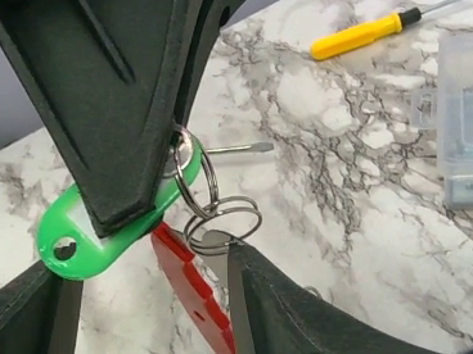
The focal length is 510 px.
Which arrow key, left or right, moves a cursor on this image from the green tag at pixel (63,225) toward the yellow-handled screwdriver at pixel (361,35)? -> right
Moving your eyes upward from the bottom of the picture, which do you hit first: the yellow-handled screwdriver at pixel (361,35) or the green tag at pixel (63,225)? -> the green tag
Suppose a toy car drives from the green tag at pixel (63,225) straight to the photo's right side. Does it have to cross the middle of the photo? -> yes
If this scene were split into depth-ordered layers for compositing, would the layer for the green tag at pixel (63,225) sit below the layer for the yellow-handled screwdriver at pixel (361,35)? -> no
